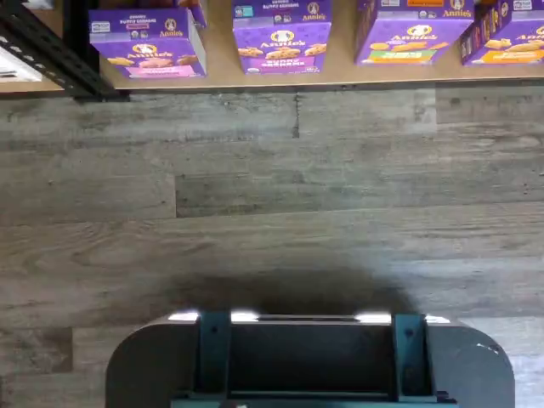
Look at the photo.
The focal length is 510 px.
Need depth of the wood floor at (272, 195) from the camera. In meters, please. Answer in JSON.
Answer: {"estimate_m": 0.976}
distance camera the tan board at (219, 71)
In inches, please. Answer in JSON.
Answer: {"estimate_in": 36.3}
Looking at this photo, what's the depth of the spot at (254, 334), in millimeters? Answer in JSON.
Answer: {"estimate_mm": 635}
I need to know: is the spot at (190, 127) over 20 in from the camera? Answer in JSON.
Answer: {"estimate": true}
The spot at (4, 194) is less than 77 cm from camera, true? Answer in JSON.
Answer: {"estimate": false}
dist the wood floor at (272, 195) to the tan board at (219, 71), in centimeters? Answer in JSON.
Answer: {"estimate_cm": 24.4}
